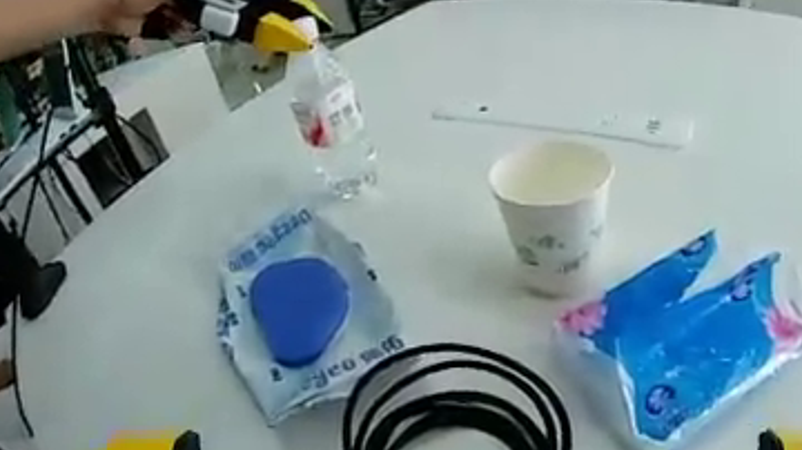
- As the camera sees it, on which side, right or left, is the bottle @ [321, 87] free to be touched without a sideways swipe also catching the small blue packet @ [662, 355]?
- left
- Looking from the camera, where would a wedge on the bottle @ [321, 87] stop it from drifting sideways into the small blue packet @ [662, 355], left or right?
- right
